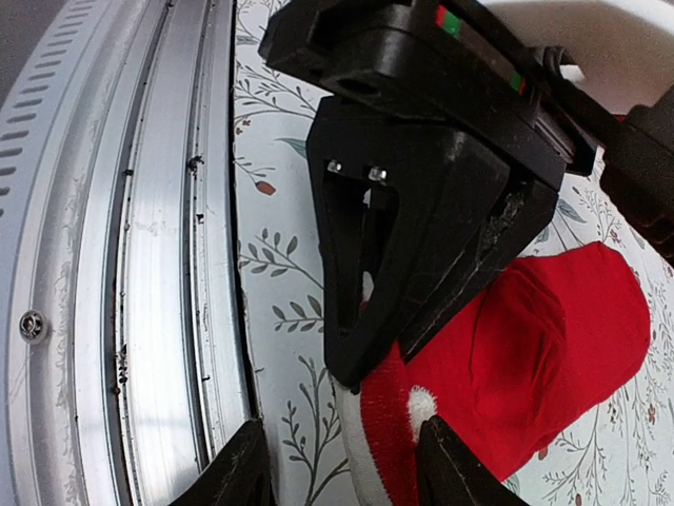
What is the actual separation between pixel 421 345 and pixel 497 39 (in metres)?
0.083

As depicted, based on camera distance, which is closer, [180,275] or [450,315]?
[450,315]

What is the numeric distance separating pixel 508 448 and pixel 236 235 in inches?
5.25

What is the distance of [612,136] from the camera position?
4.3cm

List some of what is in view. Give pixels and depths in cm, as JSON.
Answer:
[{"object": "rail", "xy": [159, 264], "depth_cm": 11.9}, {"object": "cuff", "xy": [379, 426], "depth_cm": 9.2}]

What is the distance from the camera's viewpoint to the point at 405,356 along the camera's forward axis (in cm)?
10.2

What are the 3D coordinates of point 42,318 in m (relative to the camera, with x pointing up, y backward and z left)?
(-0.023, -0.093, 0.102)

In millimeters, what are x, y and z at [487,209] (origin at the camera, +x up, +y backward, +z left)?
(9, -74, -33)

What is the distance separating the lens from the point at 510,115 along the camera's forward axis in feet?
0.219

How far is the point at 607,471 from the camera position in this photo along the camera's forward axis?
0.436 feet

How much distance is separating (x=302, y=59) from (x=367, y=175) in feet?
0.109

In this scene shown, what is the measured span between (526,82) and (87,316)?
0.147 metres

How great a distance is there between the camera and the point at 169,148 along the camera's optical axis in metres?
0.141

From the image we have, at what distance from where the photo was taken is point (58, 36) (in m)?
0.148

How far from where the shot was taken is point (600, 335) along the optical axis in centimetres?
15.5

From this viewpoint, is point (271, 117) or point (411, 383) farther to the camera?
point (271, 117)

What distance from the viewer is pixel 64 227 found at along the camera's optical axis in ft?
0.362

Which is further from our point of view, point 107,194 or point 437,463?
point 107,194
